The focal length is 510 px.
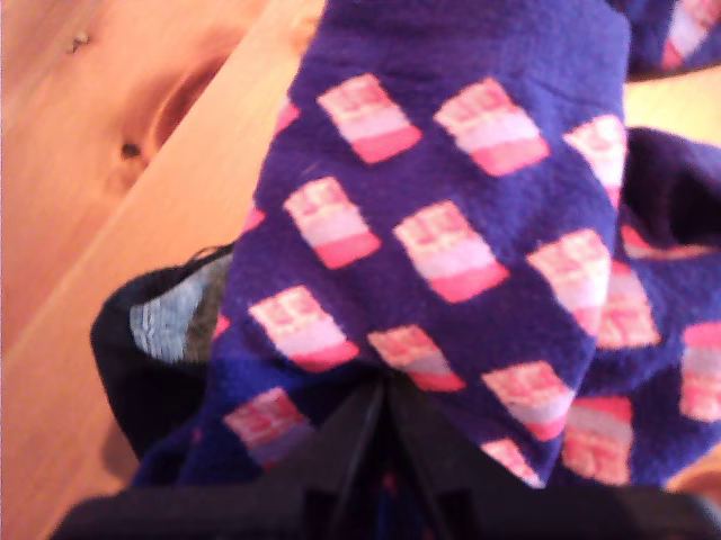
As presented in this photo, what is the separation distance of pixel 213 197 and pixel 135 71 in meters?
0.046

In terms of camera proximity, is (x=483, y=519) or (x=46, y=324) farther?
(x=46, y=324)

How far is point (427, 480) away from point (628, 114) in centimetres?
11.1

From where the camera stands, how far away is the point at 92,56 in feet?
0.518

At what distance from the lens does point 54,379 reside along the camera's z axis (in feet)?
0.513

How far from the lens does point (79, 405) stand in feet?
0.508

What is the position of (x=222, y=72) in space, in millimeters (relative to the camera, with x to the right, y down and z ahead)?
(-45, -62, 151)

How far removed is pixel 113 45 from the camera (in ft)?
0.515

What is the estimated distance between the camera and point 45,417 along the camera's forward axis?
156mm

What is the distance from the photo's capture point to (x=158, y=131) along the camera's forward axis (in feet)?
0.505

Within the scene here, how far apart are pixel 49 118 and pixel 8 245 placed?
0.042 meters

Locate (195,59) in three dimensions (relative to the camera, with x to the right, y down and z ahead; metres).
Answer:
(-0.053, -0.066, 0.153)

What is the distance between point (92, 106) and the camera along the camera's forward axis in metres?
0.157

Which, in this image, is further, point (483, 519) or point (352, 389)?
point (352, 389)

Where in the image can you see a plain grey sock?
(159, 326)

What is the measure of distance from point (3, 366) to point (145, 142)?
83 mm

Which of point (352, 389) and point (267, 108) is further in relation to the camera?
point (267, 108)

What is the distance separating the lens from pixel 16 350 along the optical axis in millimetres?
159
